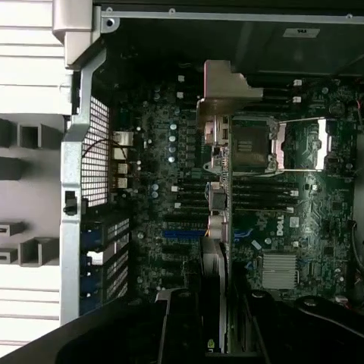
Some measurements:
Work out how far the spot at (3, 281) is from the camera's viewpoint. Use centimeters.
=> 42.8cm
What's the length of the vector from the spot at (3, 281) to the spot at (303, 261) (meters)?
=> 0.413m
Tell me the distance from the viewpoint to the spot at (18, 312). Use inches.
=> 16.7in
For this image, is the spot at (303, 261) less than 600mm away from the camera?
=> Yes
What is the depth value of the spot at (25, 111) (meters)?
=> 0.424m
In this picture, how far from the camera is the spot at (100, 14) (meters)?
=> 0.242m
